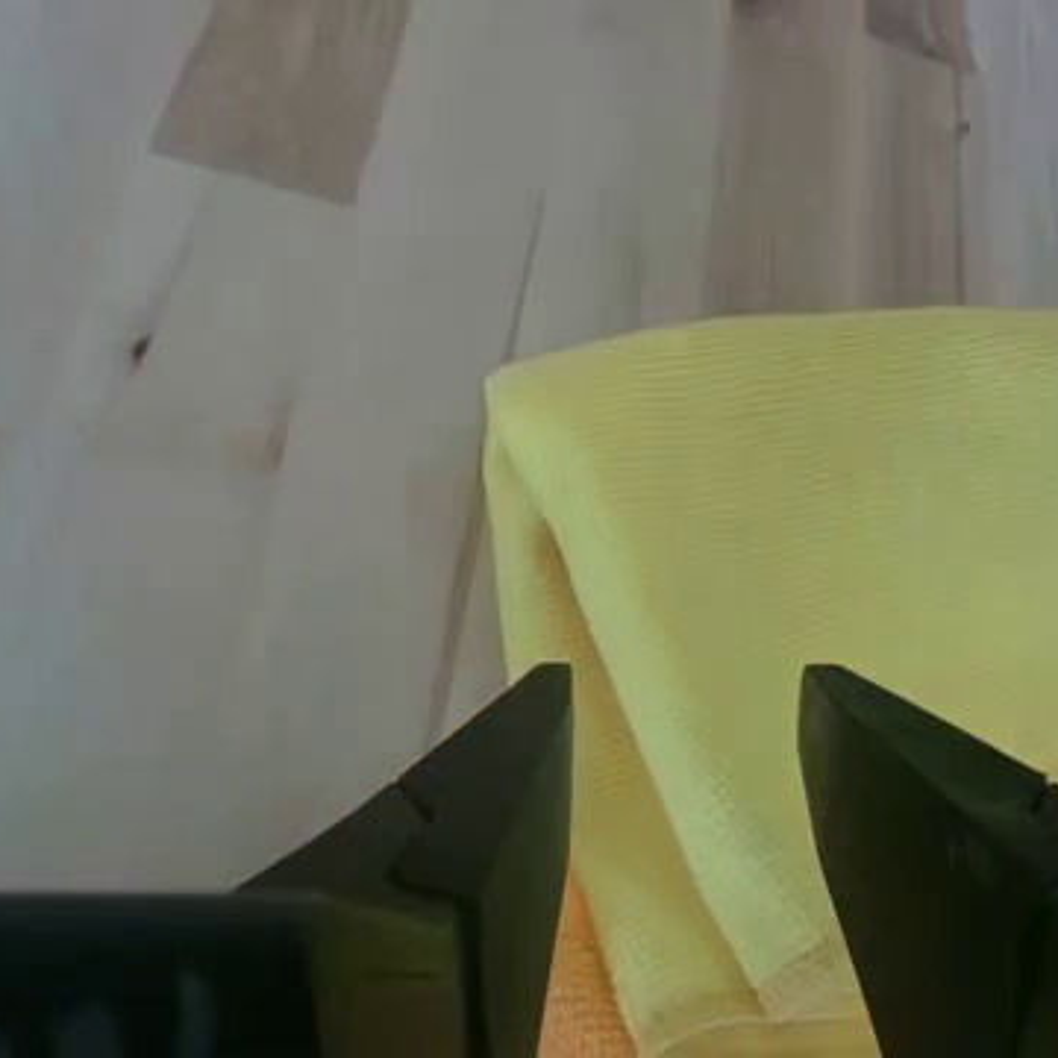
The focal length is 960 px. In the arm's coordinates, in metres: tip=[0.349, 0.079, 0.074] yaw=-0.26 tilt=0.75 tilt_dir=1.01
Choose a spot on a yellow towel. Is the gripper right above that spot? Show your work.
Yellow towel: pixel (918, 559)
Going straight down, the gripper lands at: (530, 777)
Offset right in the image ≈ 0.082 m
Offset up in the image ≈ 0.048 m
Image right, in the arm's axes = (cos(yaw), sin(yaw)) = (cos(-0.26), sin(-0.26)) = (0.966, -0.257)
Image up, in the arm's axes = (-sin(yaw), cos(yaw)) = (0.257, 0.966)
Move = offset right · image right + offset up · image up = 0.082 · (0.966, -0.257) + 0.048 · (0.257, 0.966) = (0.092, 0.025) m
Goal = tip + move = (0.349, 0.079) + (0.092, 0.025) = (0.441, 0.104) m
Length of the move = √(0.092² + 0.025²) = 0.095 m
Lined up (within 0.02 m)? 0.095 ≥ 0.02, so no
